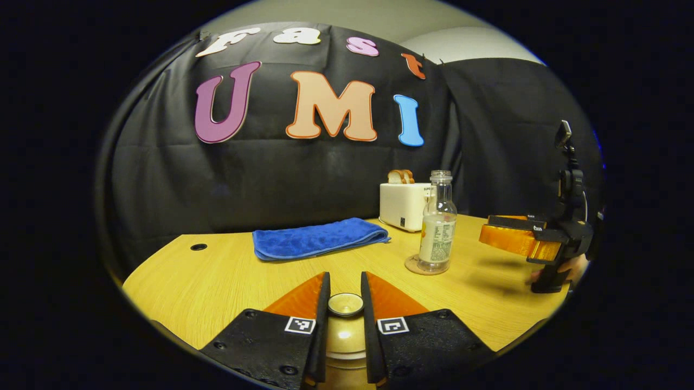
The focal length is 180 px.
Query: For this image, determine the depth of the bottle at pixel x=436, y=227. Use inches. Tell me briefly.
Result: The z-distance from the camera to the bottle at pixel x=436, y=227 is 9.4 inches.
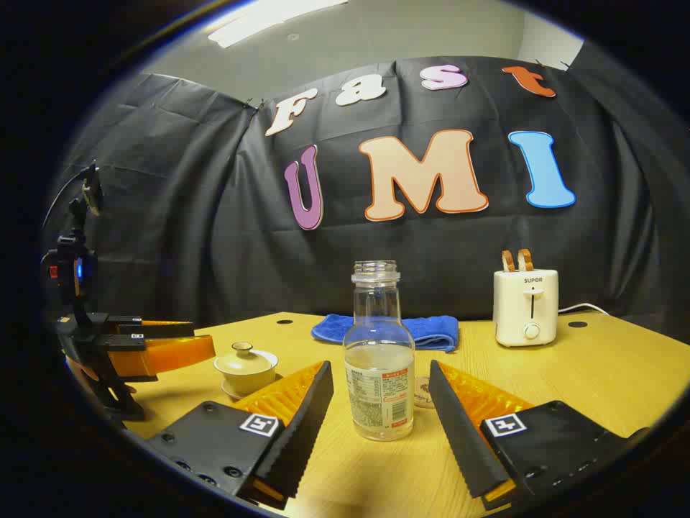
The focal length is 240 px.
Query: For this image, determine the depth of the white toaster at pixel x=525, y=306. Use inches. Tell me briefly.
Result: The z-distance from the camera to the white toaster at pixel x=525, y=306 is 12.1 inches.
